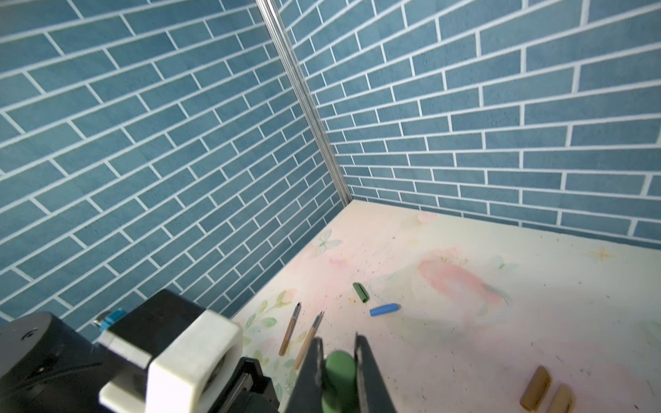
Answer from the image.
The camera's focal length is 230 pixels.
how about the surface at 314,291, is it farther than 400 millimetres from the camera Yes.
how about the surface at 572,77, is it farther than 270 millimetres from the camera Yes.
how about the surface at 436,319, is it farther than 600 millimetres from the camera No.
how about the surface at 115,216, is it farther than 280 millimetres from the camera Yes.
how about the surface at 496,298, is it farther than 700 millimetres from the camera No.
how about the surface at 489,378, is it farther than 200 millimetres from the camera Yes.
